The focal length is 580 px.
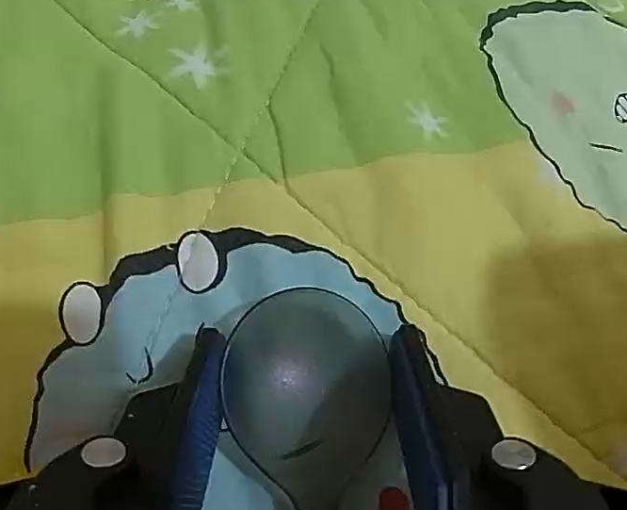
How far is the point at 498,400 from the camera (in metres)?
0.12

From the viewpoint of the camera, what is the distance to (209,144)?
6.05 inches

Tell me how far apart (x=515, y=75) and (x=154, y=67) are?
11.6 centimetres

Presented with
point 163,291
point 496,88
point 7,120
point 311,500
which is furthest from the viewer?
point 496,88

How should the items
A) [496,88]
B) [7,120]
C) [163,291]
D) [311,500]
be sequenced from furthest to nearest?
[496,88] > [7,120] > [163,291] > [311,500]

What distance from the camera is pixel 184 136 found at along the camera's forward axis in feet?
0.51

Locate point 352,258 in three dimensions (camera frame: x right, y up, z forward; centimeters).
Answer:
(0.9, -0.1, 14.0)

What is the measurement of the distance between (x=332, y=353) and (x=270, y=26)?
11.3 cm

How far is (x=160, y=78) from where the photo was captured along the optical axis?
16.5 centimetres

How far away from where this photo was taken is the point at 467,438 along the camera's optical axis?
0.08 metres

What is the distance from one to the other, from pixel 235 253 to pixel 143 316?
0.088 feet

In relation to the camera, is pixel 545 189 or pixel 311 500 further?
pixel 545 189

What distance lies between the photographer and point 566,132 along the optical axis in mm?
168

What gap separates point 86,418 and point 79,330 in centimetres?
2.1

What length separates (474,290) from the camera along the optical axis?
0.14 meters

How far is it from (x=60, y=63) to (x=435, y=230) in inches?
4.91

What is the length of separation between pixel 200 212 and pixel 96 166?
33 mm

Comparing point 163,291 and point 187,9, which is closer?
point 163,291

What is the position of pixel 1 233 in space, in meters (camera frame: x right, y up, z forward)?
(-0.080, 0.004, 0.135)

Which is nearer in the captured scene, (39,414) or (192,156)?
(39,414)

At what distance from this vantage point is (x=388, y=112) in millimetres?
164

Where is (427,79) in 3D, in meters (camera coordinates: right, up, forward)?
(0.036, 0.054, 0.172)

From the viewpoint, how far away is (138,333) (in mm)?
126
